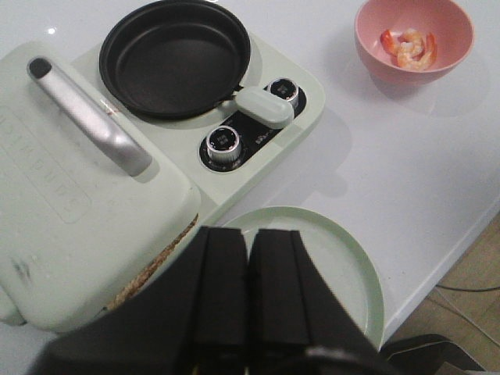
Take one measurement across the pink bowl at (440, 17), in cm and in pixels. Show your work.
Actual size ≈ 13.1 cm
Opposite edges: (356, 42), (473, 42)
Size in the image = 473 − 356 = 117 px
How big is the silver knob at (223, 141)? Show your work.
Actual size ≈ 3.6 cm
Opposite edges: (221, 126), (226, 163)
Size in the image = √((226 − 221)² + (163 − 126)²) = 37 px
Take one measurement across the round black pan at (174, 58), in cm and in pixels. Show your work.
Actual size ≈ 16.4 cm
Opposite edges: (99, 59), (248, 59)
Size in the image = 248 − 99 = 149 px
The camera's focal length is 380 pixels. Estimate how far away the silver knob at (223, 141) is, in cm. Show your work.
Depth = focal length × actual size ÷ size in the image = 380 × 3.6 ÷ 37 = 37.0 cm
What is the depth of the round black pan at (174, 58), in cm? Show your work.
Depth = focal length × actual size ÷ size in the image = 380 × 16.4 ÷ 149 = 41.8 cm
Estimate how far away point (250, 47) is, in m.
0.422
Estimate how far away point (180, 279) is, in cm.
8.6
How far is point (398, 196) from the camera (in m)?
0.420
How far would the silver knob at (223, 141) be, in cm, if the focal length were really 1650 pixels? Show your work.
Depth = focal length × actual size ÷ size in the image = 1650 × 3.6 ÷ 37 = 160.5 cm
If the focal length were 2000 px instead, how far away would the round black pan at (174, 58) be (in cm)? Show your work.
Depth = focal length × actual size ÷ size in the image = 2000 × 16.4 ÷ 149 = 220.1 cm
